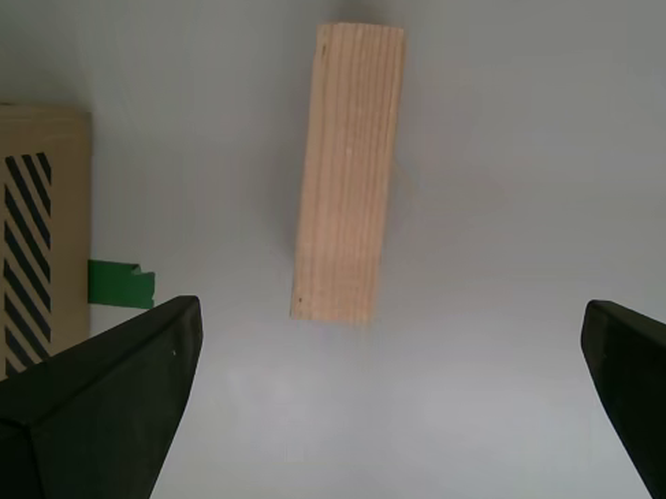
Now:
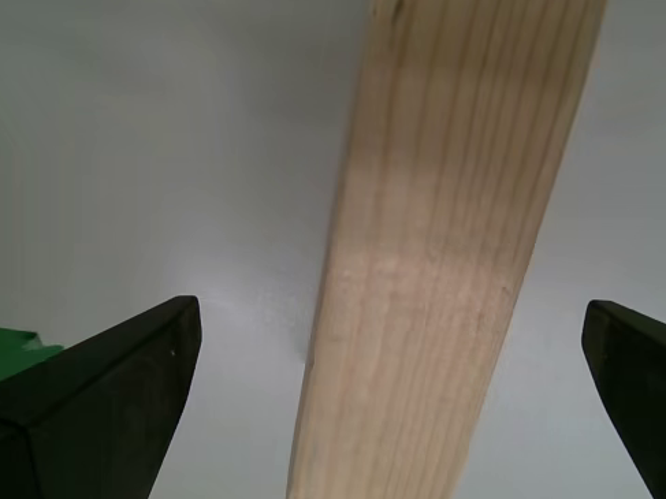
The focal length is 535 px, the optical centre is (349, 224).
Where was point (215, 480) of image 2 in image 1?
[248, 366]
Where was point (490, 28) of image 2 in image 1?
[360, 54]
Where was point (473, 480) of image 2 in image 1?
[417, 354]
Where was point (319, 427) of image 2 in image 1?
[304, 248]
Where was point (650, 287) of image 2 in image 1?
[502, 208]
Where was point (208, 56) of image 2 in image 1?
[243, 92]
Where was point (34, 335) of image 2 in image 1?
[137, 266]
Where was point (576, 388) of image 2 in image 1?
[471, 280]
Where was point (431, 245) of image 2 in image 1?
[347, 148]
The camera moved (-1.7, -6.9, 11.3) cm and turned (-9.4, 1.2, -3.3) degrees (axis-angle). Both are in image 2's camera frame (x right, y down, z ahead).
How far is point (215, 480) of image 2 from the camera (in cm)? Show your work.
In image 1: (248, 366)
Lens distortion: small
Without the rotation = (248, 366) rotated by (9.4, -1.2, 3.3) degrees = (234, 269)
Parallax in y = 269 − 480 = -211 px
Pixels from centre = 269 − 224 = 45 px
Depth = (focal length × move down − pixels from centre × move ahead) / parallax = (535 × (-6.9) − 45 × 11.3) / (-211) = (-3691.5 − 508.5) / (-211) = -4200 / (-211) = 19.9 cm
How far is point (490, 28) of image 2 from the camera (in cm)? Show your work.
In image 1: (360, 54)
Lens distortion: small
Without the rotation = (360, 54) rotated by (9.4, -1.2, 3.3) degrees = (362, -48)
Parallax in x = 362 − 490 = -128 px
Pixels from centre = 362 − 349 = 13 px
Depth = (focal length × move right − pixels from centre × move ahead) / parallax = (535 × (-1.7) − 13 × 11.3) / (-128) = (-909.5 − 146.9) / (-128) = -1056.4 / (-128) = 8.3 cm
